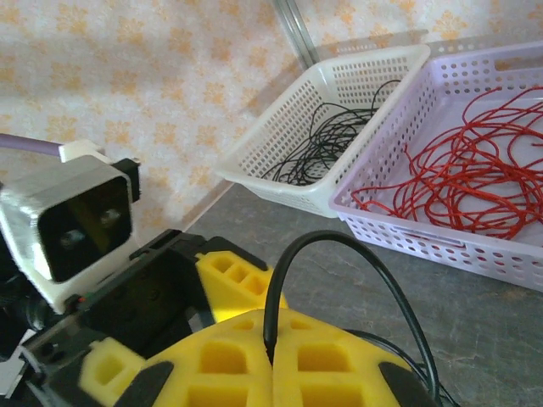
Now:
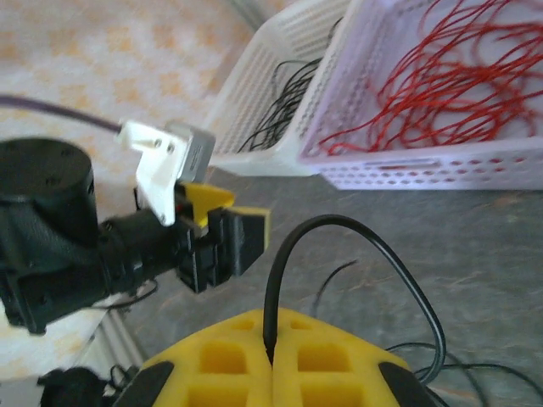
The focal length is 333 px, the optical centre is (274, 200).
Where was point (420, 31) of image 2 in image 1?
[464, 115]
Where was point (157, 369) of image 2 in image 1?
on the gripper
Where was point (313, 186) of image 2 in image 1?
[331, 228]
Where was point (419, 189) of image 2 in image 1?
[434, 261]
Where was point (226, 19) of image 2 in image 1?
[281, 47]
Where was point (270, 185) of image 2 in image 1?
[288, 215]
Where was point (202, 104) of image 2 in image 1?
[237, 119]
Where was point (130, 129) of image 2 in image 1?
moved
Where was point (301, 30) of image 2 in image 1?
[350, 80]
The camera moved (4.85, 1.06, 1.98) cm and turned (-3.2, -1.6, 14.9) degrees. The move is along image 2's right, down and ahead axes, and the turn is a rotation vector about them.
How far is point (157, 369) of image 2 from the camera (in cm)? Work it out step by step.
In image 1: it moves with the camera, so can't triangulate
Depth by eye ~ 6.1 cm
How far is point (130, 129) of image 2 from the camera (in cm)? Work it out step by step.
In image 1: it moved, so can't triangulate
Depth by eye ~ 24.9 cm
